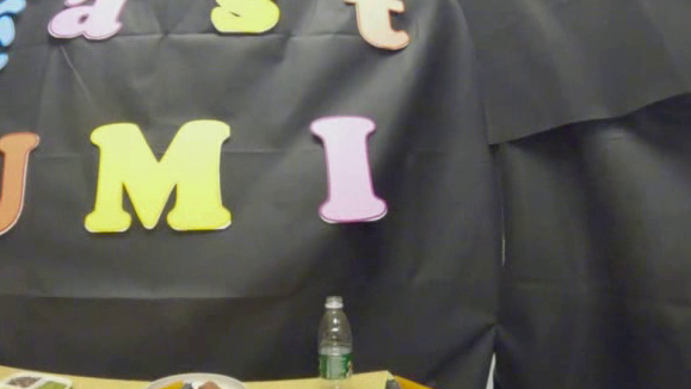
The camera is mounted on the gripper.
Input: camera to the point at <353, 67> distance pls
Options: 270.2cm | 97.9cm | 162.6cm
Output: 97.9cm
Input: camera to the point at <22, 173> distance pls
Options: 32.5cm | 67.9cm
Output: 67.9cm
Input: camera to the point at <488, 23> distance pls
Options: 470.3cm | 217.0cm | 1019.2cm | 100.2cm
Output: 100.2cm
